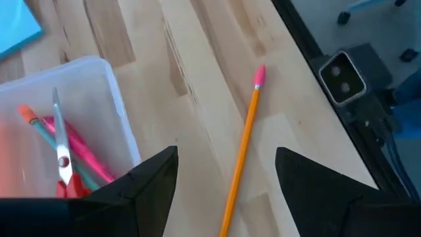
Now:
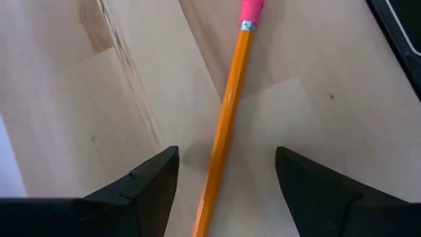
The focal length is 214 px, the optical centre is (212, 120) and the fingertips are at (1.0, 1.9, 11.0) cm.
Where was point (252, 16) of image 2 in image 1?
[260, 82]
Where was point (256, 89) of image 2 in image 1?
[262, 118]
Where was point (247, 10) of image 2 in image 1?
[257, 80]
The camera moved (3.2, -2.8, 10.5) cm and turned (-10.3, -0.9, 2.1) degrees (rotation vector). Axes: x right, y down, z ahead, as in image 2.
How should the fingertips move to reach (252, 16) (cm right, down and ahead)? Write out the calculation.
Same point in image 1: (260, 82)
Lens distortion: small, but the parallax is too slight for a reliable depth
Depth: about 11.0 cm
Right of the camera = (x - centre x) * depth / focal length = (252 - 212) * 11.0 / 214 = 2.1 cm
Down from the camera = (y - centre y) * depth / focal length = (16 - 120) * 11.0 / 214 = -5.3 cm
Offset = (right, down, depth) - fingertips = (2.1, -5.3, 11.0) - (1.0, 1.9, 11.0) = (1.1, -7.2, 0.0) cm
Would the fingertips close on that exact spot? no
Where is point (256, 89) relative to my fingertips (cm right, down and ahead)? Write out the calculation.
Same point in image 1: (262, 118)
Lens distortion: small
Corrected for the turn = (262, 118) rotated by (10.3, 0.9, -2.1) degrees = (266, 77)
Disparity in y = 77 - 89 = -12 px
Pixels from centre = 77 - 120 = -43 px
Depth = (focal length * move down - pixels from centre * move ahead) / disparity = (214 * (-2.8) - (-43) * 10.5) / (-12) = (-599.2 - (-451.5)) / (-12) = -147.7 / (-12) = 12.3 cm
Right of the camera = (x - centre x) * depth / focal length = (256 - 212) * 12.3 / 214 = 2.5 cm
Down from the camera = (y - centre y) * depth / focal length = (89 - 120) * 12.3 / 214 = -1.8 cm
Offset = (right, down, depth) - fingertips = (2.5, -1.8, 12.3) - (1.0, 1.9, 11.0) = (1.5, -3.7, 1.3) cm
Would the fingertips close on that exact spot? no
